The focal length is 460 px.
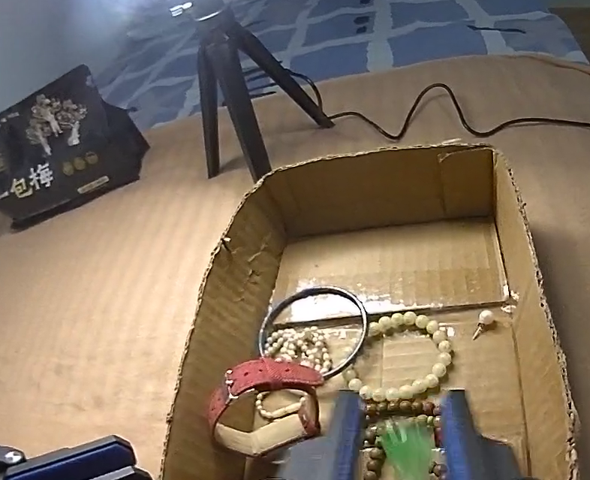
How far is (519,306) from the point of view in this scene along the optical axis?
223 millimetres

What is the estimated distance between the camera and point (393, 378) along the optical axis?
0.246 m

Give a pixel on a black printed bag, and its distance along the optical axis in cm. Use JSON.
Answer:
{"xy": [51, 146], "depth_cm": 50.4}

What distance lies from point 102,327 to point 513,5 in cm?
71.3

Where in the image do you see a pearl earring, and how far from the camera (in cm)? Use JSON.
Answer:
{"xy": [486, 321], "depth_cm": 24.2}

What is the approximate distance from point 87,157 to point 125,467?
0.438 metres

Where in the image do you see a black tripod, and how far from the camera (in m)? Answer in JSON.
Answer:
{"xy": [231, 101], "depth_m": 0.362}

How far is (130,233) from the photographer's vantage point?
0.453 metres

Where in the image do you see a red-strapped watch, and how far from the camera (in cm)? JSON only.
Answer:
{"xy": [261, 379], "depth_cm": 20.9}

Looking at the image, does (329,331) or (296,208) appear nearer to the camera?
(329,331)

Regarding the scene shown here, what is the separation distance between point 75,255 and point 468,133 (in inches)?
16.48

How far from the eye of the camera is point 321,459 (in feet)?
0.288

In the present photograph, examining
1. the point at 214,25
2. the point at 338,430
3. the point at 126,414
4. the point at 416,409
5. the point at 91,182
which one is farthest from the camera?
the point at 91,182

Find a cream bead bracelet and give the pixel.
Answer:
(419, 349)

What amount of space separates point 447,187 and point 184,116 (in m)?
0.452

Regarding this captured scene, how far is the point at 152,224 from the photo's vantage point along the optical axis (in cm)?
45.1

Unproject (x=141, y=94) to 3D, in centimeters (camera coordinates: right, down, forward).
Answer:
(-28.6, -26.1, 77.6)

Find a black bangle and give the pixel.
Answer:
[314,312]

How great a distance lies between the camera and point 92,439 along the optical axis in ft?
0.974

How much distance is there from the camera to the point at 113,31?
1107 mm

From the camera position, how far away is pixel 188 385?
22.6 cm

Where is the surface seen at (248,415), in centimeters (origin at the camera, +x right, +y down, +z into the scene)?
(-3.1, 10.1, 25.7)

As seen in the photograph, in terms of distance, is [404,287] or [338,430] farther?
[404,287]
